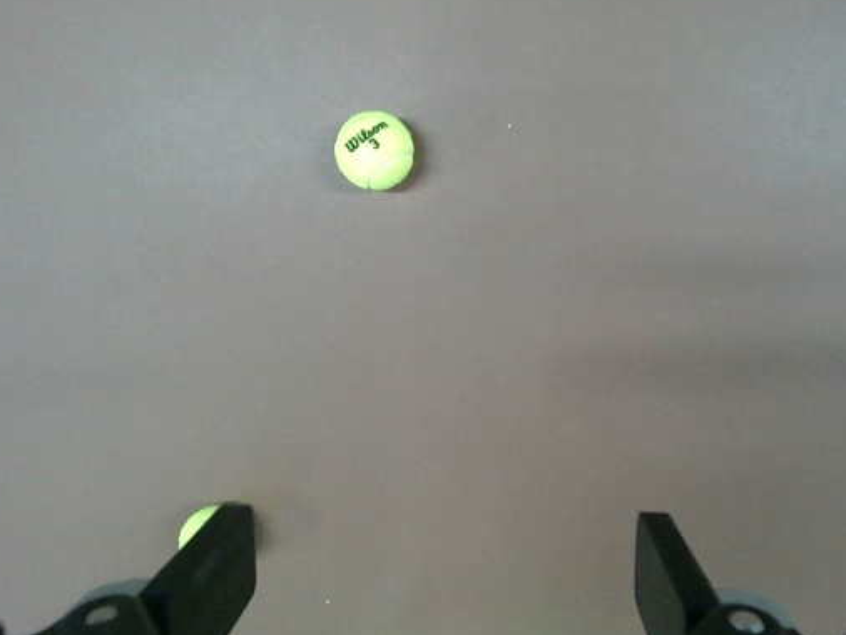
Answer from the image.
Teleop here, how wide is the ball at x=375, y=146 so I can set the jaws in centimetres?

7 cm.

